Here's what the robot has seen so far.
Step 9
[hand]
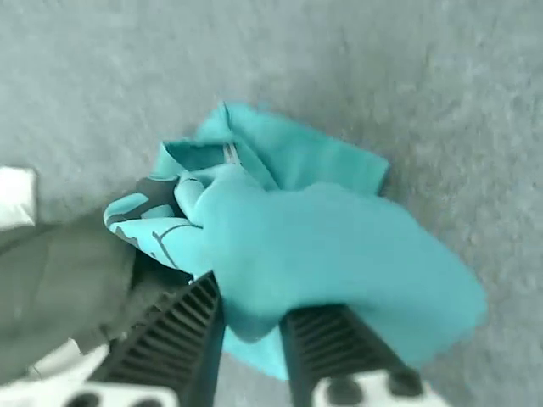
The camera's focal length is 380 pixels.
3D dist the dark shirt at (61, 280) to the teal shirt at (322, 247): 7.2 inches.
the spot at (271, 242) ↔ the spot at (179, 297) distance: 1.2 inches.
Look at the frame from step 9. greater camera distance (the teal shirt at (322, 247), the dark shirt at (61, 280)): The dark shirt.
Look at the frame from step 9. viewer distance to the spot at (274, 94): 11.1 inches.
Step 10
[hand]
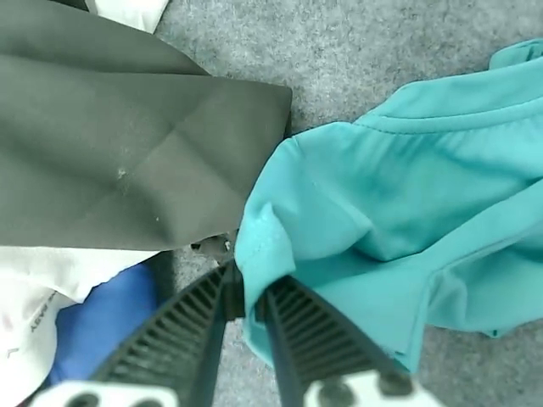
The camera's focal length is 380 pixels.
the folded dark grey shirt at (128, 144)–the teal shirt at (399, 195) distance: 4.8 inches.
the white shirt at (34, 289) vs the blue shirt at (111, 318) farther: The blue shirt.
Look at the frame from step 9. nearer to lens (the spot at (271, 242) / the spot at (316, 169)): The spot at (271, 242).
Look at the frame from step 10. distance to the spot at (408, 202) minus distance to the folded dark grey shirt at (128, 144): 1.0 inches.
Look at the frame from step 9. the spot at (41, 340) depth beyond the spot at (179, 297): 4.3 inches.
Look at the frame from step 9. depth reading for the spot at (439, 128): 10.4 inches.
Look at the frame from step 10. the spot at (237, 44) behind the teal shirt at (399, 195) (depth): 1.7 inches.
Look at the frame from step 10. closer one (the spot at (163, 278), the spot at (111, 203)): The spot at (111, 203).
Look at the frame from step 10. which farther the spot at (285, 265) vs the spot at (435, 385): The spot at (435, 385).
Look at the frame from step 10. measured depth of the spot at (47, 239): 5.6 inches.
